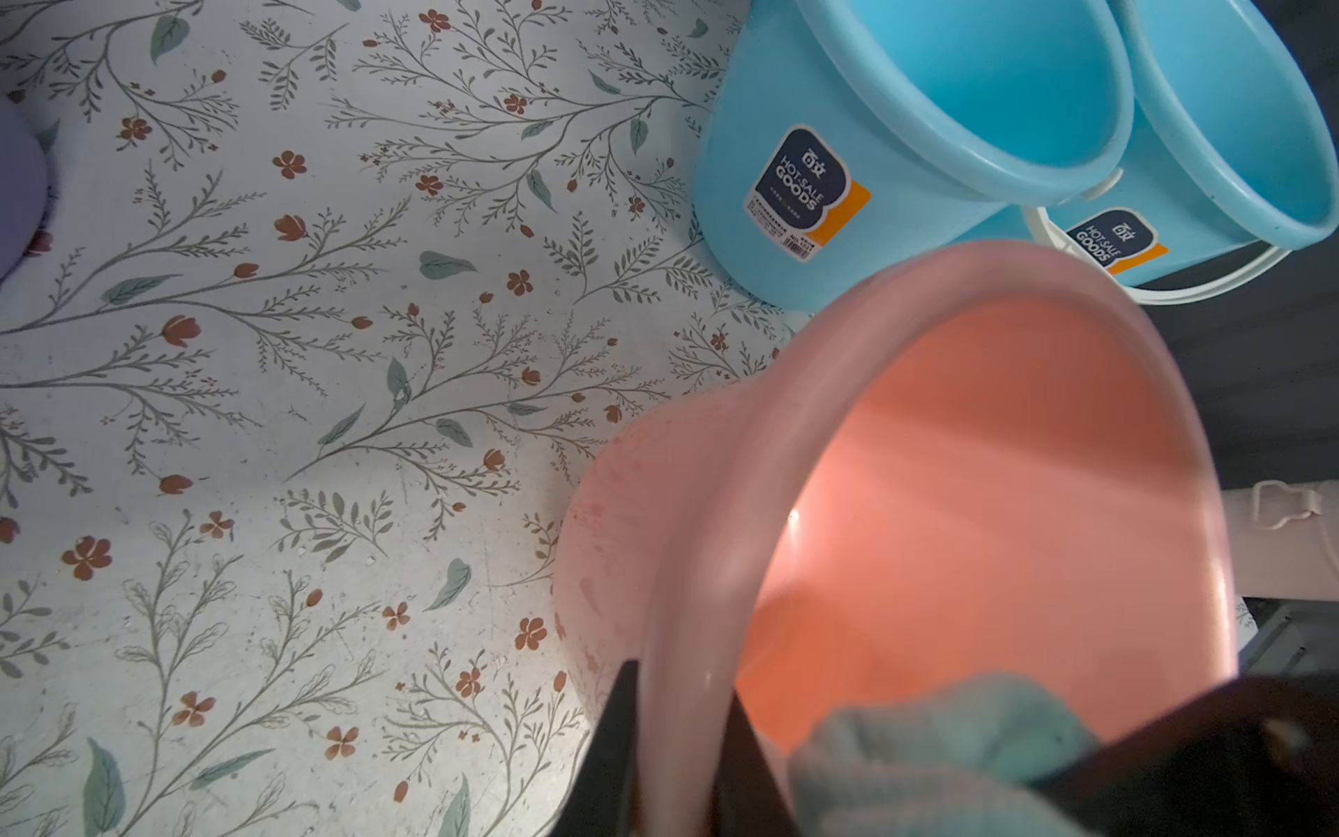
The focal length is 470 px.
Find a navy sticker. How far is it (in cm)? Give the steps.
Position in the image: (802, 184)
Edge pixels: (775, 211), (829, 149)
Apparent size = √((829 - 775)² + (211 - 149)²) = 82 px
Real size ≈ 4.4 cm
Depth = focal length · real size / apparent size = 470 · 4.4 / 82 = 25.2 cm
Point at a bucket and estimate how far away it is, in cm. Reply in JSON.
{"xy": [895, 117], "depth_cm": 19.4}
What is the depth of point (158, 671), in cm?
20.9
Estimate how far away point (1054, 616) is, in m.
0.162
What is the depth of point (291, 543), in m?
0.235
